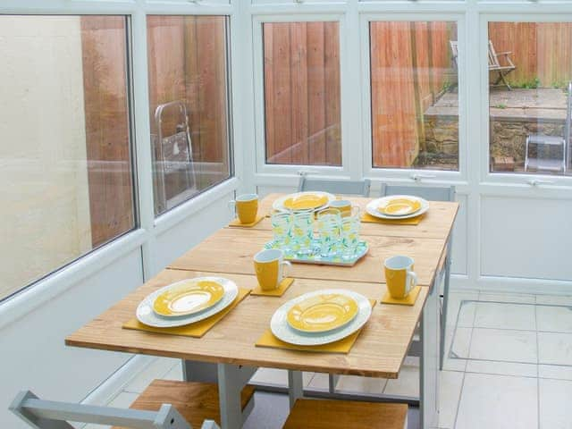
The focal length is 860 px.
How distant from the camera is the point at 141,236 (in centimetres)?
403

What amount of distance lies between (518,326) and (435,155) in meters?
1.12

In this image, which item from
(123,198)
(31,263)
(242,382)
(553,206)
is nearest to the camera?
(242,382)

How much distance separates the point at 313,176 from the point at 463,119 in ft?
3.07

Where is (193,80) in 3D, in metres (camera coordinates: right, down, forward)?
(-0.50, -0.72, 4.68)

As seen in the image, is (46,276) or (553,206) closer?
(46,276)

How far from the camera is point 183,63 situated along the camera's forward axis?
4551mm

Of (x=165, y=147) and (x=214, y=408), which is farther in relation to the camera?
(x=165, y=147)

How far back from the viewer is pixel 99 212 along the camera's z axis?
12.4 ft

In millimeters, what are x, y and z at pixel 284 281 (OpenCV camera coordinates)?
(-4, 217, 2812)

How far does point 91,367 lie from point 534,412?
185cm

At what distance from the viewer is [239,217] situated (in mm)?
3510

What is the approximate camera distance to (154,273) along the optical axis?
4.17 meters

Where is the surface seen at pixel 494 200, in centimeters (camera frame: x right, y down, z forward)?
(118, -8, 487)

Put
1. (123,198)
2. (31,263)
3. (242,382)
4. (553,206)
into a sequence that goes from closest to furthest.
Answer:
(242,382), (31,263), (123,198), (553,206)

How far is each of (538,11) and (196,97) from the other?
1.88 m

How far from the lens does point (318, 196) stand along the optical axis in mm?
3701

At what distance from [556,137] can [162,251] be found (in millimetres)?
2251

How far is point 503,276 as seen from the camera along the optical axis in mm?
4934

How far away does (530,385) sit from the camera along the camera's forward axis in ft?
12.4

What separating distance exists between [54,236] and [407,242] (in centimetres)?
140

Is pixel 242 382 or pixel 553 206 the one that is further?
pixel 553 206

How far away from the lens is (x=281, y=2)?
5.01 metres
